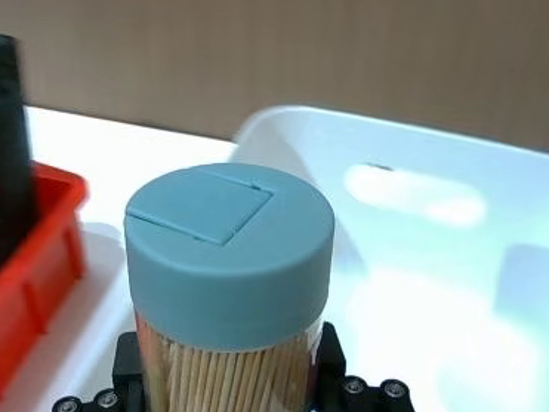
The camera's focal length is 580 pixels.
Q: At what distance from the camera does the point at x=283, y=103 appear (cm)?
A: Roughly 47.8 centimetres.
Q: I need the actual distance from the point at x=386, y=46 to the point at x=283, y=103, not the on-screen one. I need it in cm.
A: Approximately 9.6 centimetres.
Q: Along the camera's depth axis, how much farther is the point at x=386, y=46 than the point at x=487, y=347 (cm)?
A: 6.3 centimetres farther.
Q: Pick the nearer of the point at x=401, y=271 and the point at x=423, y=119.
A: The point at x=401, y=271 is closest.
